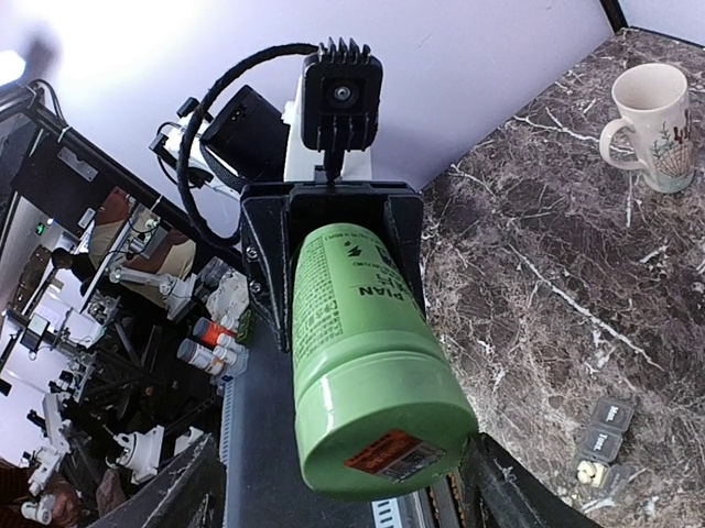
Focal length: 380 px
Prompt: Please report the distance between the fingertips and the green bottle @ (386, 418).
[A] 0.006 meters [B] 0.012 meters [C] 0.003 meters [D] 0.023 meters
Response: D

